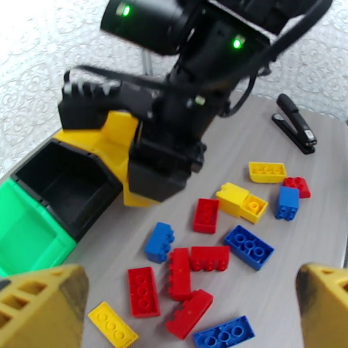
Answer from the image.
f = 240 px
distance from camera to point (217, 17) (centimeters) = 14.3
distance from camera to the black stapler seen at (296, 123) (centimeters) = 44.3
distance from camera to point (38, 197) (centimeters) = 30.6
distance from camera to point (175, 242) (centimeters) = 33.1
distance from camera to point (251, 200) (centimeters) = 35.0
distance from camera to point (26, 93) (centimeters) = 49.2
